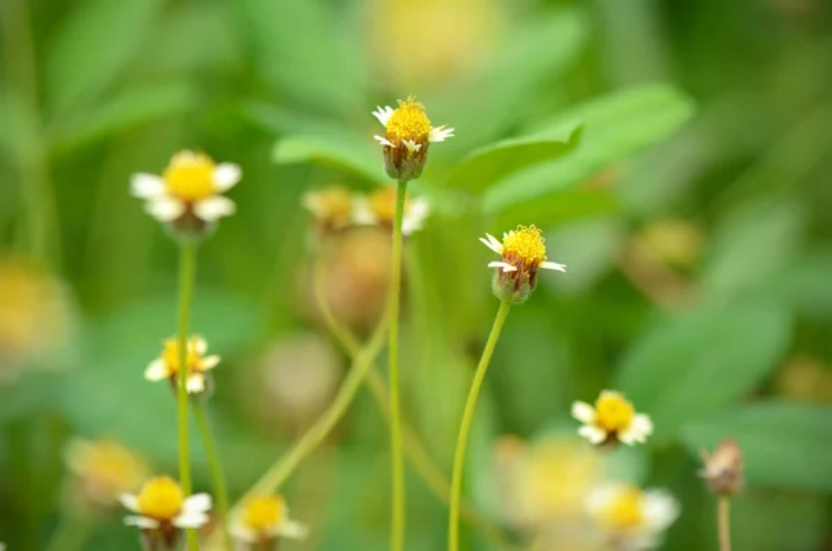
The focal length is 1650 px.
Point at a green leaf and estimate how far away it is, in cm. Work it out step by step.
Pixel: (598, 140)
Edges: (484, 207), (678, 93)
Size in pixels = sqrt((678 - 484)^2 + (207 - 93)^2) = 225 px
True size ≈ 3.1 cm
Depth = focal length * true size / size in pixels = 1650 * 3.1 / 225 = 22.7 cm
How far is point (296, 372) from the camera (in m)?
0.304
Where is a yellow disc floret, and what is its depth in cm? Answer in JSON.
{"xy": [190, 176], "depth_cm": 20.0}
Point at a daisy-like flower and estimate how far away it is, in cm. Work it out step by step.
Pixel: (189, 192)
Edges: (133, 195), (239, 181)
Size in pixels = sqrt((239 - 133)^2 + (195 - 181)^2) = 107 px
True size ≈ 1.3 cm
Depth = focal length * true size / size in pixels = 1650 * 1.3 / 107 = 20.0 cm
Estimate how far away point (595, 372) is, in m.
0.302
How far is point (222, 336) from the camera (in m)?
0.281
